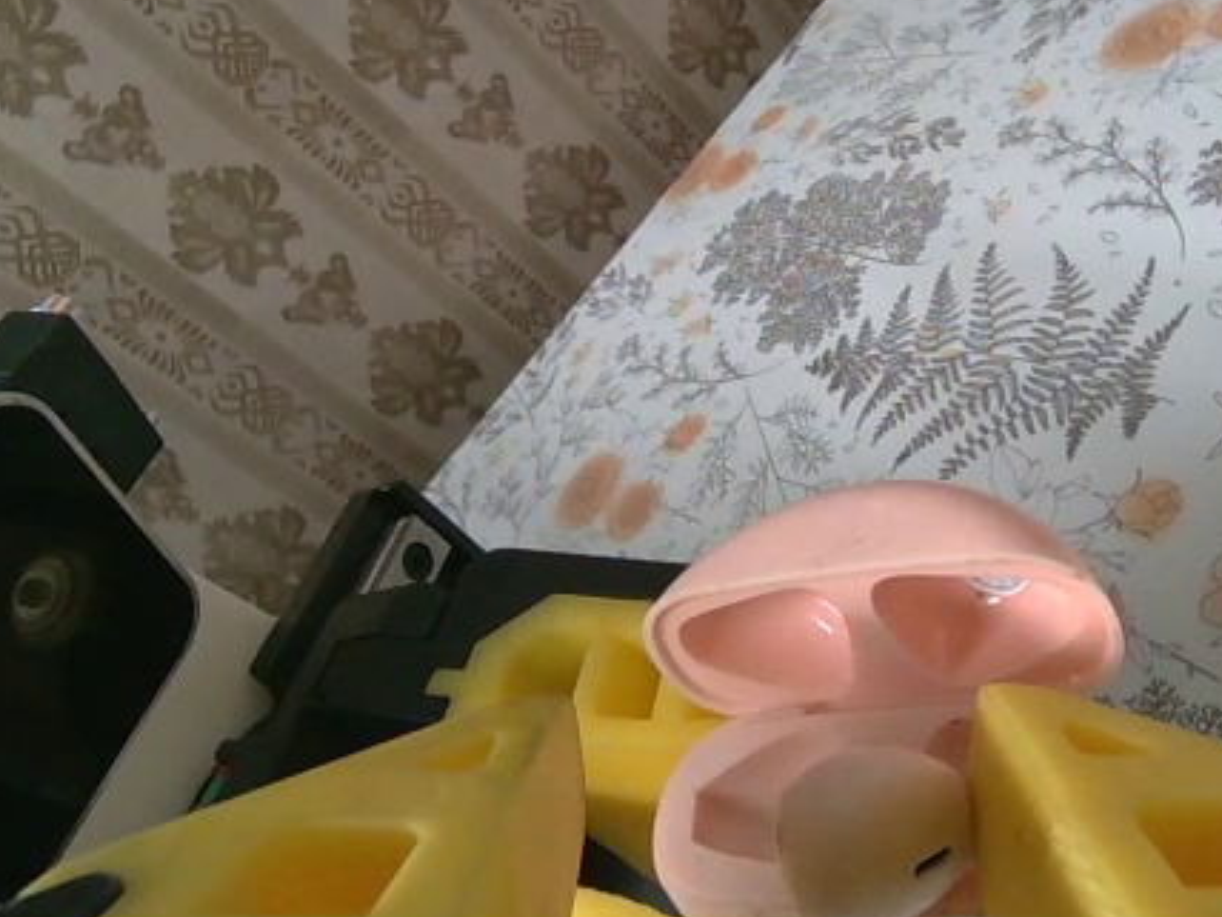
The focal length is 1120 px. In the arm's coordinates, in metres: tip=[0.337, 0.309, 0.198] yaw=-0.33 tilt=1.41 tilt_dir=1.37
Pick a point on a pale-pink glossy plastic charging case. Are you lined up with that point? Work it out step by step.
Pale-pink glossy plastic charging case: pixel (852, 621)
Going straight down, the gripper lands at: (794, 753)
Error right in the image ≈ 0.004 m
Error up in the image ≈ 0.015 m
Image right, in the arm's axes = (cos(yaw), sin(yaw)) = (cos(-0.33), sin(-0.33)) = (0.946, -0.324)
Image up, in the arm's axes = (-sin(yaw), cos(yaw)) = (0.324, 0.946)
Move = error right · image right + error up · image up = 0.004 · (0.946, -0.324) + 0.015 · (0.324, 0.946) = (0.009, 0.013) m
New position = tip + move = (0.337, 0.309) + (0.009, 0.013) = (0.346, 0.322) m
Distance to move = √(0.009² + 0.013²) = 0.016 m
Lined up (within 0.02 m)? 0.016 < 0.02, so yes
